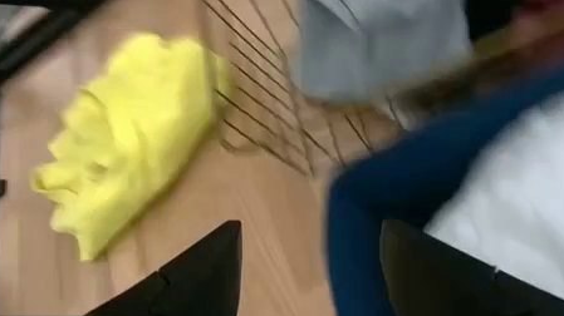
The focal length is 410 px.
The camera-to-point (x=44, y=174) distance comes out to forty-six centimetres.
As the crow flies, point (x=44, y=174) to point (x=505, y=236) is forty-seven centimetres.
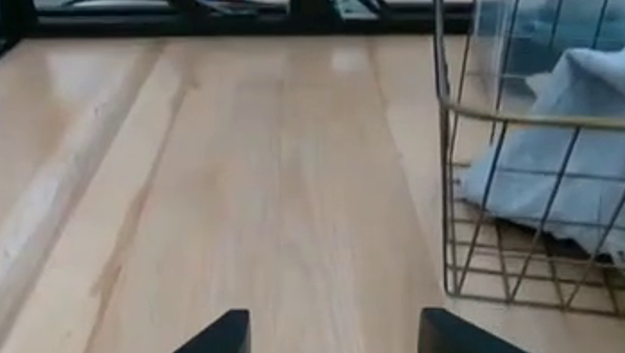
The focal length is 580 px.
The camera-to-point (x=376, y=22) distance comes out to seventy-four centimetres.
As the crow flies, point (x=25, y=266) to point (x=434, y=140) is thirty-three centimetres.
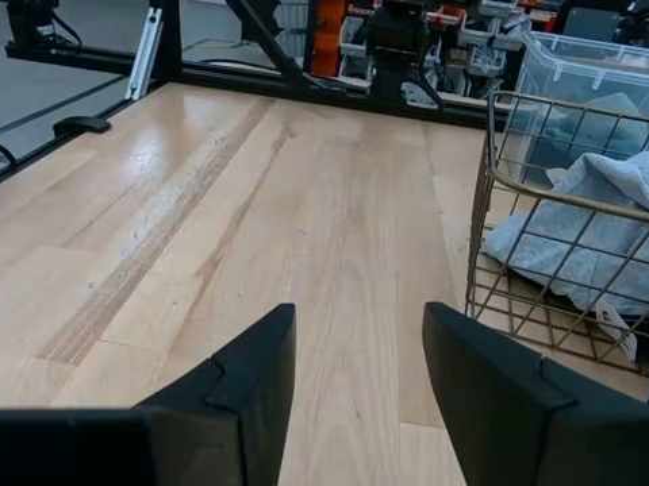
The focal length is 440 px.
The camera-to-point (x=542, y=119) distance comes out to forty-eight centimetres.
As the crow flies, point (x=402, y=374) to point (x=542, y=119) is thirty-five centimetres.
